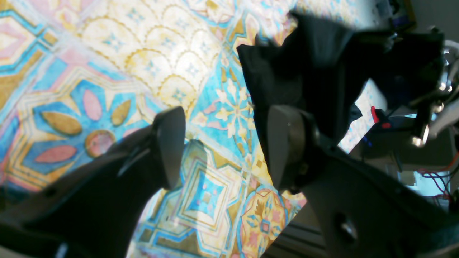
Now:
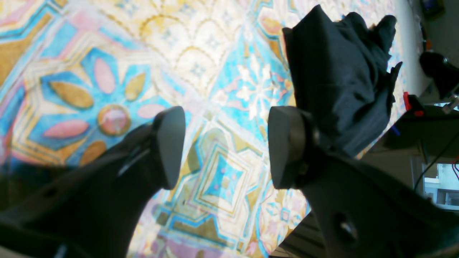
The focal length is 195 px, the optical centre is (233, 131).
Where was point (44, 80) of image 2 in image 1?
[36, 111]
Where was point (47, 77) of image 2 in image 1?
[39, 108]
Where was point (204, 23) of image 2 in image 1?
[184, 54]
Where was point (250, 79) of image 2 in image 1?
[227, 101]
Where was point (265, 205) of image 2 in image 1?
[245, 218]
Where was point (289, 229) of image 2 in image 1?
[269, 240]
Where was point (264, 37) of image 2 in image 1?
[239, 63]
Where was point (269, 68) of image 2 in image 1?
[245, 90]
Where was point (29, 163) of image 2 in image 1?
[22, 186]
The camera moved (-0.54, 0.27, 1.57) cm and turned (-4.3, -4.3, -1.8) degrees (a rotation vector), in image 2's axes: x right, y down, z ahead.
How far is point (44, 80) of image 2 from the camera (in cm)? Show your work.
Match in image 1: (36, 111)
Lens distortion: small
With the camera's turn undone = (36, 111) rotated by (4.3, 4.3, 1.8) degrees = (62, 92)
Parallax in x = 62 - 44 = 18 px
Pixels from centre = 62 - 233 = -171 px
Depth = (focal length * move right - pixels from centre * move ahead) / parallax = (195 * (-0.54) - (-171) * 1.57) / 18 = (-105.3 - (-268.47)) / 18 = 163.17 / 18 = 9.1 cm
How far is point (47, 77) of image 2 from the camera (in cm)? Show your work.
Match in image 1: (39, 108)
Lens distortion: small
With the camera's turn undone = (39, 108) rotated by (4.3, 4.3, 1.8) degrees = (65, 90)
Parallax in x = 65 - 47 = 18 px
Pixels from centre = 65 - 233 = -168 px
Depth = (focal length * move right - pixels from centre * move ahead) / parallax = (195 * (-0.54) - (-168) * 1.57) / 18 = (-105.3 - (-263.76)) / 18 = 158.46 / 18 = 8.8 cm
